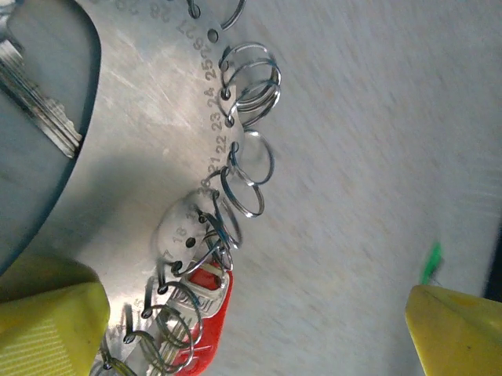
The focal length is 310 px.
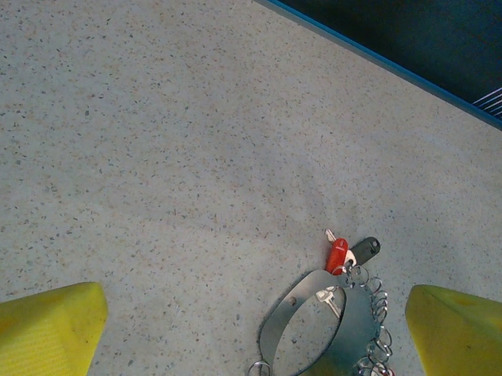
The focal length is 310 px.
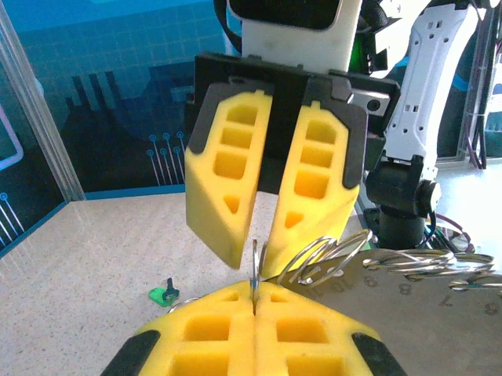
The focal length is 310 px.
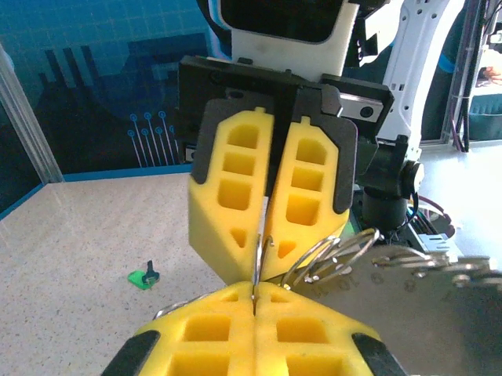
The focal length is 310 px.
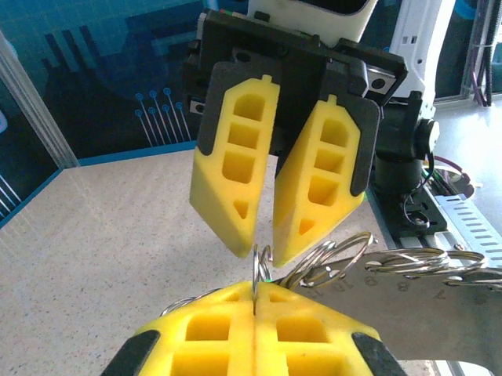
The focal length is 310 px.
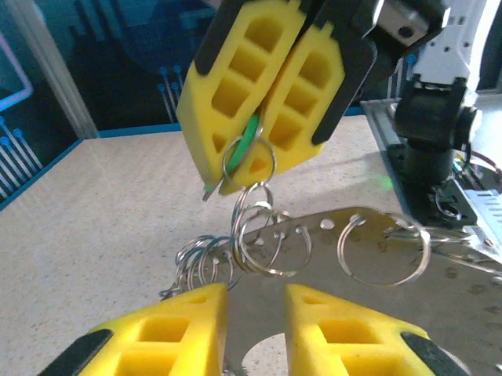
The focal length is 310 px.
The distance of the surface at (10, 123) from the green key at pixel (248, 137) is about 764 millimetres.
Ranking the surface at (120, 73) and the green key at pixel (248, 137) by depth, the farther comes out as the surface at (120, 73).
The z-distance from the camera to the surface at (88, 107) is 816 millimetres.
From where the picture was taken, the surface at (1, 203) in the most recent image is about 617 millimetres away.
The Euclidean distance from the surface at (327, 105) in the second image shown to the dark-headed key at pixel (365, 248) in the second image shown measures 197 millimetres.
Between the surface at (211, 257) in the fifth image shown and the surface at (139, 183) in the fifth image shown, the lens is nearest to the surface at (211, 257) in the fifth image shown.
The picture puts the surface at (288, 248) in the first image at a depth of 152 millimetres.
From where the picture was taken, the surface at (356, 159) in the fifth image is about 116 millimetres away.
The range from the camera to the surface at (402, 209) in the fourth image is 437 millimetres.
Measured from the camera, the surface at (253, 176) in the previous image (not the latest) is 107 millimetres away.
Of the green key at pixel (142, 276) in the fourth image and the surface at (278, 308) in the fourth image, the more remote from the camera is the green key at pixel (142, 276) in the fourth image.
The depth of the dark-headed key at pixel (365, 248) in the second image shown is 367 millimetres.
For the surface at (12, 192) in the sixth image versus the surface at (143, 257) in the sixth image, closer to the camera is the surface at (143, 257) in the sixth image.
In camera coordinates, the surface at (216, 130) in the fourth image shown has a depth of 112 millimetres.
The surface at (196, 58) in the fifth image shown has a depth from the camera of 142 millimetres.
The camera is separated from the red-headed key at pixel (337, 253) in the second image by 342 millimetres.
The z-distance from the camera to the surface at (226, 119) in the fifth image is 109 millimetres.
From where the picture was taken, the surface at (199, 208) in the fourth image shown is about 100 millimetres away.
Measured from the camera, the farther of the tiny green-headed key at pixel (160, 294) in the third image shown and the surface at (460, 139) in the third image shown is the surface at (460, 139) in the third image shown.
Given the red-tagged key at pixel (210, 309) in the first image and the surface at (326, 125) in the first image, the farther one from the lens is the surface at (326, 125) in the first image.
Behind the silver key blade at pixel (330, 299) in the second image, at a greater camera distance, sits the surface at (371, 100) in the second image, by 137 millimetres.
